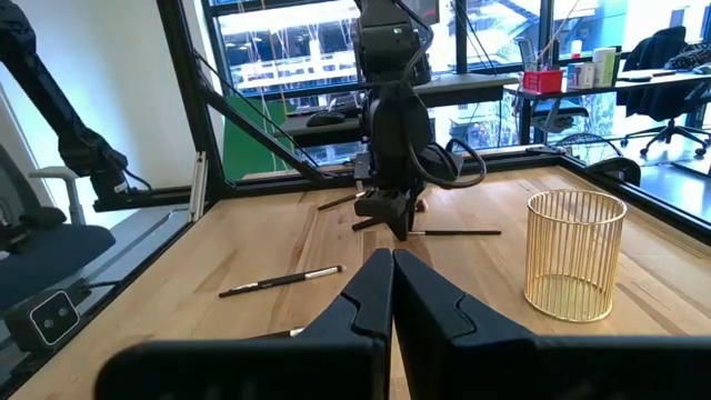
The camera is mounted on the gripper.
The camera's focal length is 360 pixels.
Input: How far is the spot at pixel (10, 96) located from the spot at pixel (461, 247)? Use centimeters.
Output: about 293.4 cm
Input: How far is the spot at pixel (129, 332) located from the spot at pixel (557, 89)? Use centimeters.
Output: about 244.2 cm
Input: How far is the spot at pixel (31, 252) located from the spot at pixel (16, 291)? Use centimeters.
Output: about 23.1 cm
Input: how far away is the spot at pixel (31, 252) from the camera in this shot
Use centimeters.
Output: about 136.9 cm
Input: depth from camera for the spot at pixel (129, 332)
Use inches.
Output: about 15.2 in
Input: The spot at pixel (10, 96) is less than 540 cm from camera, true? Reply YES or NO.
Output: YES
